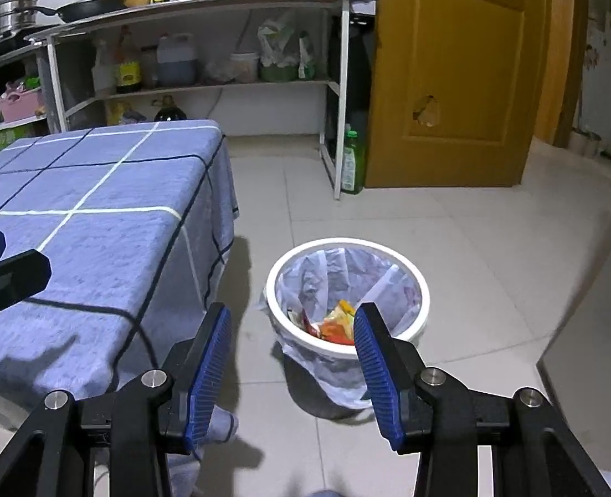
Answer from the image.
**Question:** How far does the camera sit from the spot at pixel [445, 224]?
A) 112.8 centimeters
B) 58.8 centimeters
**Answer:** A

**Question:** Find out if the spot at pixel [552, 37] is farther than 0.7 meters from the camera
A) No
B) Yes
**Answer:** B

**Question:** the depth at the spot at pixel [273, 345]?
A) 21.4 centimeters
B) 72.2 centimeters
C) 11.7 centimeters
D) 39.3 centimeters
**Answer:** B

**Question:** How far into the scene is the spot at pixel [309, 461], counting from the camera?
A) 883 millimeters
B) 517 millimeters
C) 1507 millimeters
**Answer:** B

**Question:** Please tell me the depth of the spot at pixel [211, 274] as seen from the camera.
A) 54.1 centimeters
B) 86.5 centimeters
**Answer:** A

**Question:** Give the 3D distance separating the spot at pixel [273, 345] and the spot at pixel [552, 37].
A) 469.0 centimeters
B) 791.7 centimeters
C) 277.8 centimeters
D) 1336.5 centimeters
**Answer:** C

